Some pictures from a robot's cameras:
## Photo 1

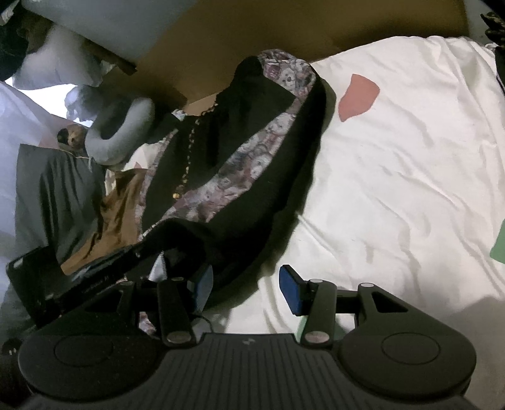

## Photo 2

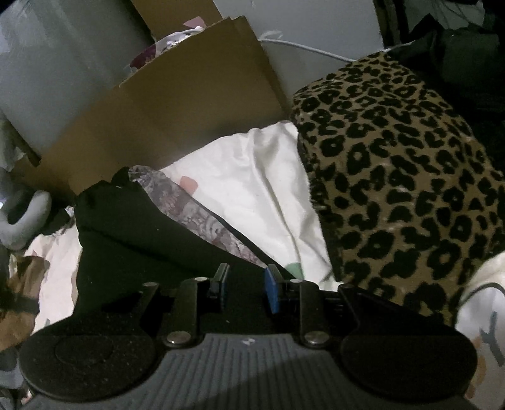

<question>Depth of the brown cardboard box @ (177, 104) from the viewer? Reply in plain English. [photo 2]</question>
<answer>It's about 0.358 m away.</answer>
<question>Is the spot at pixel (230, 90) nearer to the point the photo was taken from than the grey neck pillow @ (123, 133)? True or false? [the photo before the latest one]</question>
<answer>true</answer>
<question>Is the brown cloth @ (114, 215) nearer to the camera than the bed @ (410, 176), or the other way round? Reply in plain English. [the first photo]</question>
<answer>It's the bed.</answer>
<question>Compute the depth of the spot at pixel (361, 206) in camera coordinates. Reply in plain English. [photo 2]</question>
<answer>The camera is 0.167 m from the spot at pixel (361, 206).</answer>
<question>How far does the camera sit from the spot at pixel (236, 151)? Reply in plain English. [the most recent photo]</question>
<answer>Maybe 0.344 m.</answer>
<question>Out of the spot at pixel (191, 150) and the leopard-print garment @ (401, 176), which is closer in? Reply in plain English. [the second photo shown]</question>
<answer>Should be the leopard-print garment @ (401, 176).</answer>
